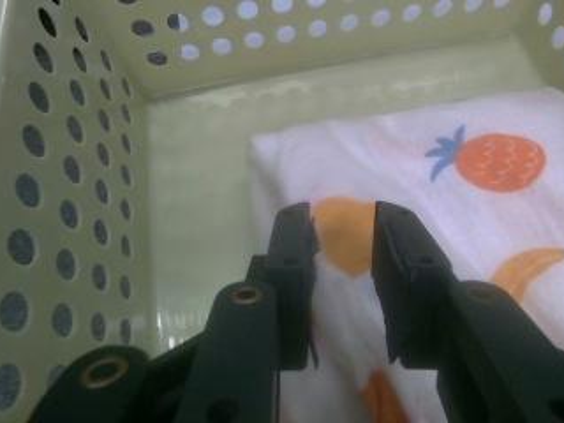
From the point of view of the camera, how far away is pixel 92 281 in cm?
11.8

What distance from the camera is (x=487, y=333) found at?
58 millimetres

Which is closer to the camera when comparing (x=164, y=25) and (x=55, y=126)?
(x=55, y=126)

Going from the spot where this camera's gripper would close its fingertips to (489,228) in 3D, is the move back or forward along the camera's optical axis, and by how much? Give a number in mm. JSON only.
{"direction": "forward", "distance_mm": 22}

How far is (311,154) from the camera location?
0.145 meters

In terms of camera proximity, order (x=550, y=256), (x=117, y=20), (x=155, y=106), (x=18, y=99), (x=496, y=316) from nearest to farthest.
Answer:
(x=496, y=316), (x=18, y=99), (x=550, y=256), (x=117, y=20), (x=155, y=106)

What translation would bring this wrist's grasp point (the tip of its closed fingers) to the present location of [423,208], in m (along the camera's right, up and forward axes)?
(0.036, 0.008, 0.026)

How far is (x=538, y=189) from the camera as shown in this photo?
135 mm

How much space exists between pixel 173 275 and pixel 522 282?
13.1 cm

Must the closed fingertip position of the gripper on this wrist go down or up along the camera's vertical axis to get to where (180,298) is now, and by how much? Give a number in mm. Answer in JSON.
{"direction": "down", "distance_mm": 27}

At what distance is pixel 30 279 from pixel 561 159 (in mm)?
174

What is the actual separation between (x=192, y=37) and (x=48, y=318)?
0.127 metres

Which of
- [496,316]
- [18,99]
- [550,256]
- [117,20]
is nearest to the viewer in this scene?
[496,316]

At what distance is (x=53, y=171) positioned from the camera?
110 millimetres

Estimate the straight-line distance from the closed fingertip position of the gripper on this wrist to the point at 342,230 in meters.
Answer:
0.008

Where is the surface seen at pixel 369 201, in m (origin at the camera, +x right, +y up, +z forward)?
(0.029, 0.003, 0.127)

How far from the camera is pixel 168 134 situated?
185 mm

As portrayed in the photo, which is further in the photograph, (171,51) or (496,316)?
(171,51)

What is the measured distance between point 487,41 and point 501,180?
9.4 cm

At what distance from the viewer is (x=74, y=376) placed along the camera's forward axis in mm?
59

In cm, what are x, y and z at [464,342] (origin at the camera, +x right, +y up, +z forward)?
(3.0, -2.2, 6.1)

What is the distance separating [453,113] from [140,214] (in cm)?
13.5

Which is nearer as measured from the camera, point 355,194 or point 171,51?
point 355,194

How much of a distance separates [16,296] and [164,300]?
70 mm

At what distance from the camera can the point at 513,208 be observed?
0.135 meters

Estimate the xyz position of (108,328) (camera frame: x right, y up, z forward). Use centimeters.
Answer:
(-5.3, -3.6, 12.1)

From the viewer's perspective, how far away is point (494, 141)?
14.5 centimetres
